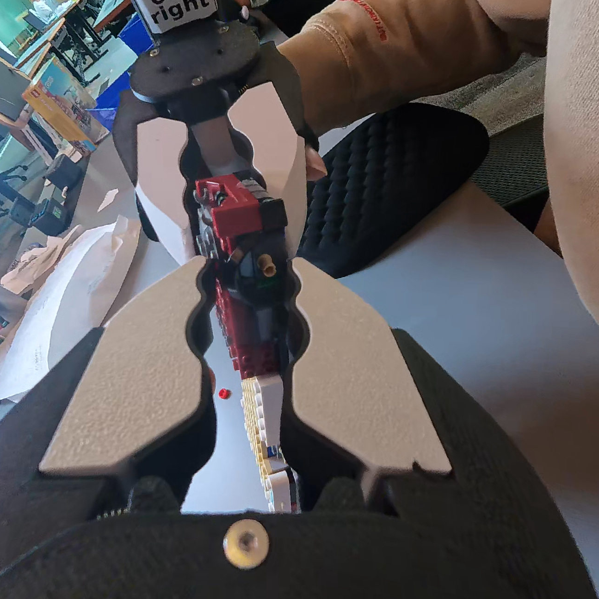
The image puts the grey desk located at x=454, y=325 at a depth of 24.7 cm.
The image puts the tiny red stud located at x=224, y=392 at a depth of 28.8 cm.
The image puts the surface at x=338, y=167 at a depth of 34.3 cm.
